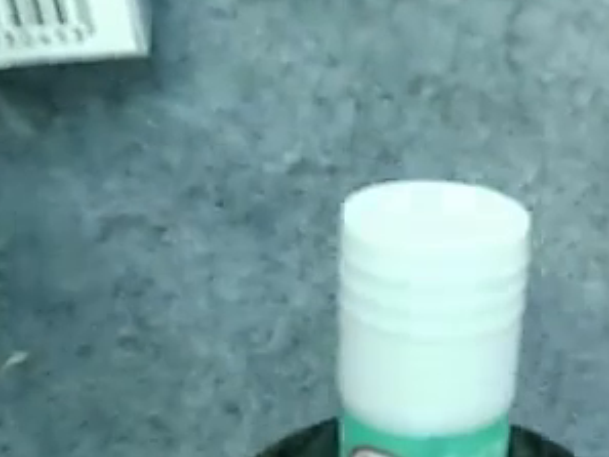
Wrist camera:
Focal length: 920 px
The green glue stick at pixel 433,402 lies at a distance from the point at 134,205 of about 6.4 cm.
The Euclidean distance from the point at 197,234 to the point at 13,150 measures 2.9 cm.
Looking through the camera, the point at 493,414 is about 10.9 cm away.
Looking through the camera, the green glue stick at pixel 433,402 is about 10.6 cm away.
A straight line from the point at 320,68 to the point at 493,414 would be 5.7 cm long.
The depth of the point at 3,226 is 15.5 cm.
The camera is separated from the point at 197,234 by 14.9 cm.
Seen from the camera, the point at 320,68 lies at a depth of 13.6 cm.
